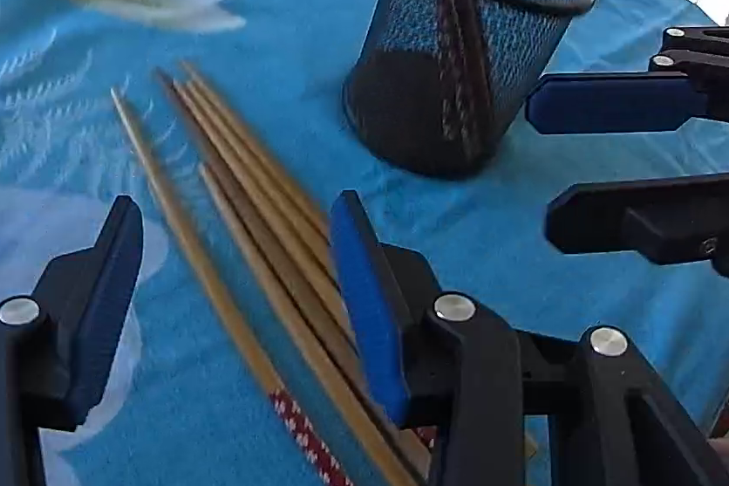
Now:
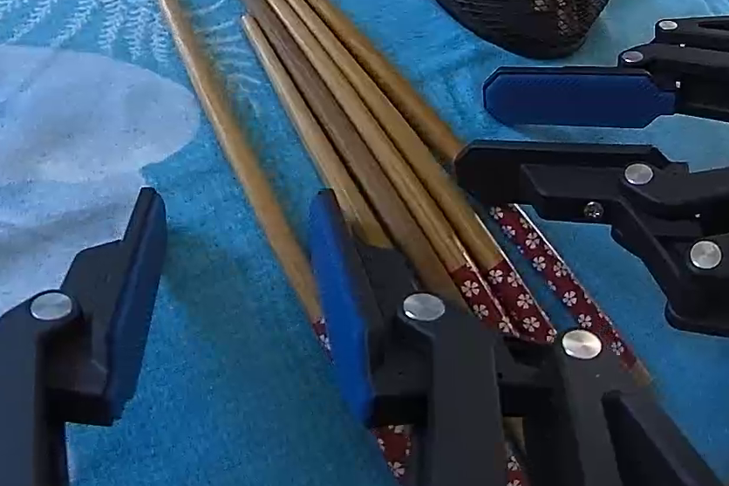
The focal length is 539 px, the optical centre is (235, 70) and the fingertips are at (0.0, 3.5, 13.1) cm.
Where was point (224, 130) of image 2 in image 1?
[191, 251]
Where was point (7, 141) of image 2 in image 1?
[21, 267]
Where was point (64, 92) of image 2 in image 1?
[63, 228]
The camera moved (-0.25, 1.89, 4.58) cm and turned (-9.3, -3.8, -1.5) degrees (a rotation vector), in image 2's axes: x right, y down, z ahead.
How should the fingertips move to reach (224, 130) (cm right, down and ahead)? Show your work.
Same point in image 1: (191, 251)
Lens distortion: too large to triangulate
Depth ~ 14.0 cm
Right of the camera = (x - centre x) * depth / focal length = (224 - 235) * 14.0 / 539 = -0.3 cm
Down from the camera = (y - centre y) * depth / focal length = (130 - 70) * 14.0 / 539 = 1.6 cm
From the fingertips = (right, down, depth) - fingertips = (-0.3, 1.6, 14.0) - (0.0, 3.5, 13.1) = (-0.3, -1.9, 0.9) cm
If I closed now, would that point be between the fingertips? maybe
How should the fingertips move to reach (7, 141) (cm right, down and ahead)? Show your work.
Same point in image 1: (21, 267)
Lens distortion: too large to triangulate
Depth ~ 13.4 cm
Right of the camera ~ -6.1 cm
Down from the camera ~ 1.9 cm
From the fingertips = (right, down, depth) - fingertips = (-6.1, 1.9, 13.4) - (0.0, 3.5, 13.1) = (-6.1, -1.6, 0.3) cm
If I closed now, would that point be between the fingertips? no
